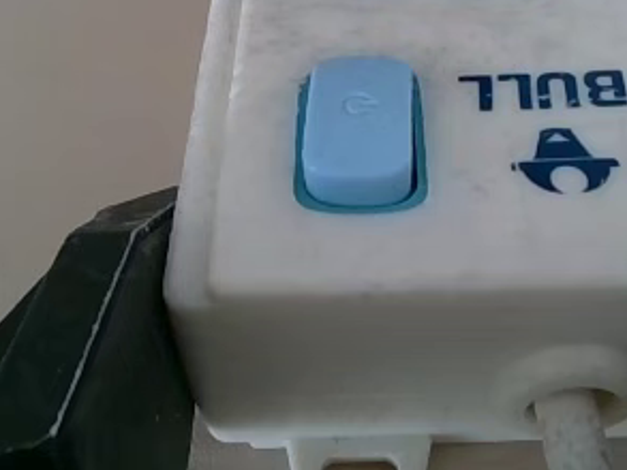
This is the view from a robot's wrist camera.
The spot at (x=536, y=204) is at a depth of 7.7 cm.
The spot at (x=349, y=90) is at a depth of 8.2 cm.
The spot at (x=9, y=212) is at a depth of 13.3 cm.
The spot at (x=401, y=214) is at a depth of 7.7 cm.
The spot at (x=26, y=212) is at a depth of 13.2 cm.
The spot at (x=435, y=178) is at a depth of 7.9 cm.
Judging by eye, the spot at (x=219, y=263) is 7.5 cm from the camera.
Between the spot at (x=349, y=90) and the spot at (x=435, y=178), the distance is 1.2 cm.
